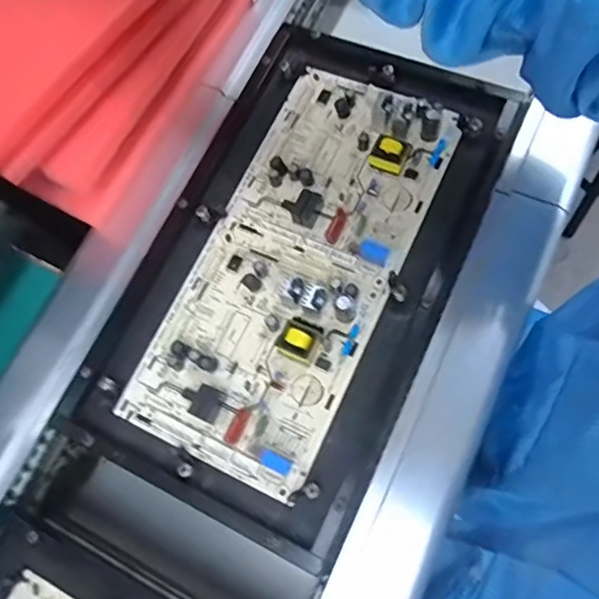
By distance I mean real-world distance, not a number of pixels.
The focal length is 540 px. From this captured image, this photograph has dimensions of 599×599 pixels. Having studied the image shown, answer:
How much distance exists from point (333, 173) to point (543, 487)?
237 millimetres

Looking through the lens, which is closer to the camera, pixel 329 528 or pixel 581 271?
pixel 329 528

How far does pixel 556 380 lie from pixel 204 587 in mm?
287

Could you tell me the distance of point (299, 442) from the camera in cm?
33.3

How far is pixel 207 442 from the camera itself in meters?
0.336

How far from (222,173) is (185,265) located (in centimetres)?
7.2

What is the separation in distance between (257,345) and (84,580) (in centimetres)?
17.3

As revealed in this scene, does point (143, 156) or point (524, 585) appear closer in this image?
point (524, 585)

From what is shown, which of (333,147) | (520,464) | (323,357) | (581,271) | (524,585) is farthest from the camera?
(581,271)

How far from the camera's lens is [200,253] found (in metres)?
0.380

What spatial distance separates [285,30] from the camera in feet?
1.377

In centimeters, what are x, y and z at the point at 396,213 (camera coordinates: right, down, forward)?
(6.7, -5.9, 37.1)

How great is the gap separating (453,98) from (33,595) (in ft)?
1.394

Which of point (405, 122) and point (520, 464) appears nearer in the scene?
point (520, 464)

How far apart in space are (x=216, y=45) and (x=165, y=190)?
11.5cm

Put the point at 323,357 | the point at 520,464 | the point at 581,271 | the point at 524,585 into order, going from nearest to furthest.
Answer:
1. the point at 524,585
2. the point at 520,464
3. the point at 323,357
4. the point at 581,271

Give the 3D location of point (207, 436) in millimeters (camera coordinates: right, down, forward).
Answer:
(-58, 86, 338)

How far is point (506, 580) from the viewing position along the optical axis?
26.8 centimetres

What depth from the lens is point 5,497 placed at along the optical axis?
1.136 feet

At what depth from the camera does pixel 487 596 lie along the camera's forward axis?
0.907 feet

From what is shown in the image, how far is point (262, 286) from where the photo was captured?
1.202 ft

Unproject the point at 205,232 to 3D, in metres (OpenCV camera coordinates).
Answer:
(-0.066, -0.047, 0.382)

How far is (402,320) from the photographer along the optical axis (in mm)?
344
